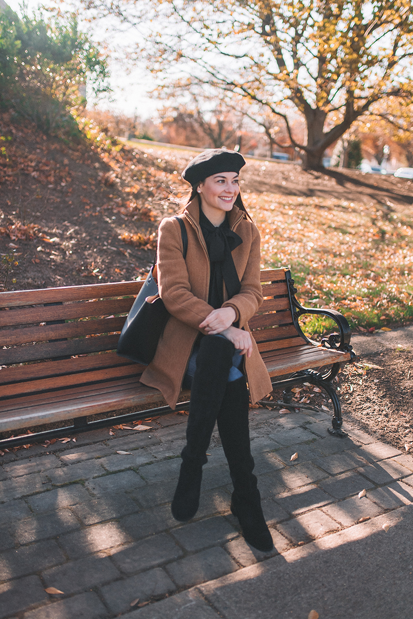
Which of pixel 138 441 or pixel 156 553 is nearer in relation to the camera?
pixel 156 553

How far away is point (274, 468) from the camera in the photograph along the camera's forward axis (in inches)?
123

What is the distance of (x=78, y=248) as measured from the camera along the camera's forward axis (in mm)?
6230

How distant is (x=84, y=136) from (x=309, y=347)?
828 cm

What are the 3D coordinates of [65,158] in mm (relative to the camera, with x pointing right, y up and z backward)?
(-2525, 2719, -9219)

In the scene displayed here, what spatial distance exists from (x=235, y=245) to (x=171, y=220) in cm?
40

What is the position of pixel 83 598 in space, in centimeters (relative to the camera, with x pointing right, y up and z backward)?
(-49, -116, -206)

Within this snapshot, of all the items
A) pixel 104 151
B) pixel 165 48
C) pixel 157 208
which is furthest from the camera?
pixel 165 48

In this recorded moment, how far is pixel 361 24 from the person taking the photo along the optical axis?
37.1 ft

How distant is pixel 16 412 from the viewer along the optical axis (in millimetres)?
2531

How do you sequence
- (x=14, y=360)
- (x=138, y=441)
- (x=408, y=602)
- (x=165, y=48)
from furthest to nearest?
1. (x=165, y=48)
2. (x=138, y=441)
3. (x=14, y=360)
4. (x=408, y=602)

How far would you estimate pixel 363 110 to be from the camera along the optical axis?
594 inches

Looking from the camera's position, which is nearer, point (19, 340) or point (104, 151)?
point (19, 340)

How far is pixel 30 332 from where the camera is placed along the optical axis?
2.90 metres

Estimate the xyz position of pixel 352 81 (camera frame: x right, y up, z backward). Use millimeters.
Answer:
(3498, 5467, -12320)

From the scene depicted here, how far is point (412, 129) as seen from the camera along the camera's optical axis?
1761 cm

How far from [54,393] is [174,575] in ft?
3.82

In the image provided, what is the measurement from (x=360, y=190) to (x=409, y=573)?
13.7 meters

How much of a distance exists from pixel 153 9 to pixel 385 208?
26.5 ft

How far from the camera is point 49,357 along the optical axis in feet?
9.84

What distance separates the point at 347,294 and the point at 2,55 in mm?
8092

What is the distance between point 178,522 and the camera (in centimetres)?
259

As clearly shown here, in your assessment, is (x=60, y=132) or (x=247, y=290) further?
(x=60, y=132)
